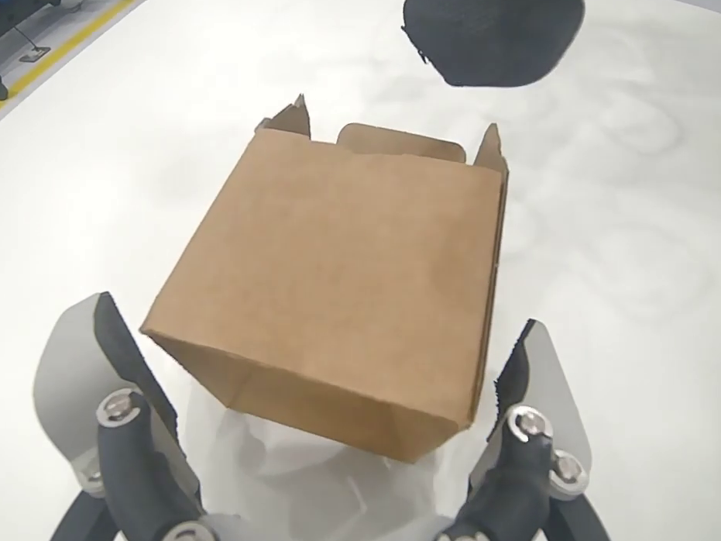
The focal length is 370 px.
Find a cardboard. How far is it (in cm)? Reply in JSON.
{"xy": [330, 297], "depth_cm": 9.3}
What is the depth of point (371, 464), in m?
0.142
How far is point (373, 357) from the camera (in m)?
0.086
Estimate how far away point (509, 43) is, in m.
0.117
